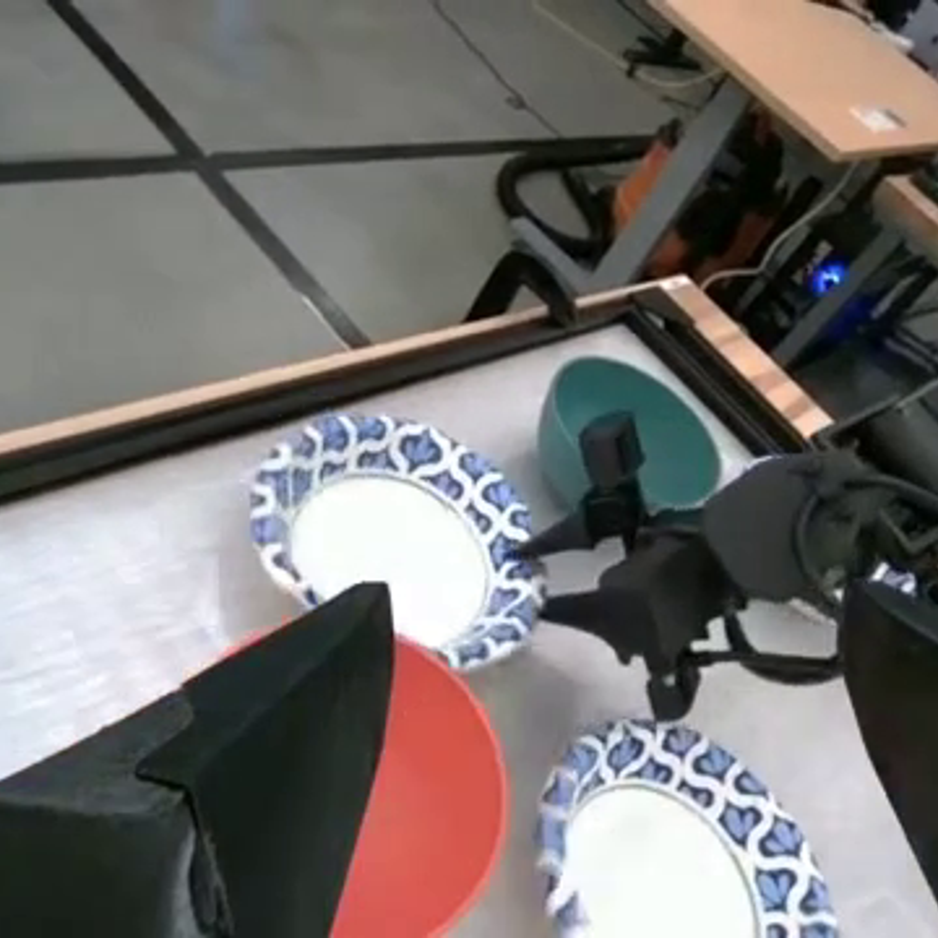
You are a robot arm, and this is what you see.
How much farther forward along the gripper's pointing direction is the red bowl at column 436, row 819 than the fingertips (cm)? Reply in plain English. The along-axis distance from the fingertips to the red bowl at column 436, row 819 works out to 23.4 centimeters.
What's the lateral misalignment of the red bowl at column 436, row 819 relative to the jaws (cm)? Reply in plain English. I need to move sideways to line up with the red bowl at column 436, row 819, and the move is 6.1 centimeters to the left.
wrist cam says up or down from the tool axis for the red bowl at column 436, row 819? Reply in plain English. In the wrist camera frame, the gripper points at the red bowl at column 436, row 819 by going down.
